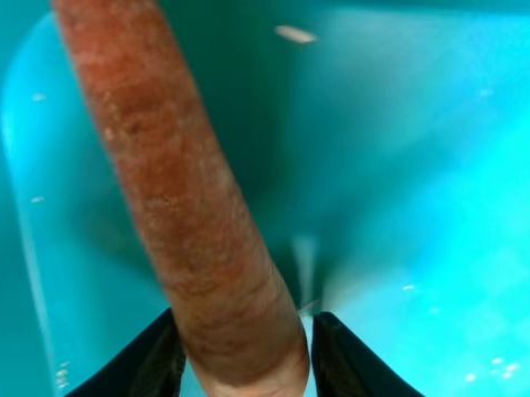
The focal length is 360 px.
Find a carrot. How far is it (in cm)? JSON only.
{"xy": [241, 330], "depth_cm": 8.0}
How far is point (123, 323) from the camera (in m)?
0.109
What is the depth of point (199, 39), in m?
0.075
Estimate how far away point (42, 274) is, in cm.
10.4
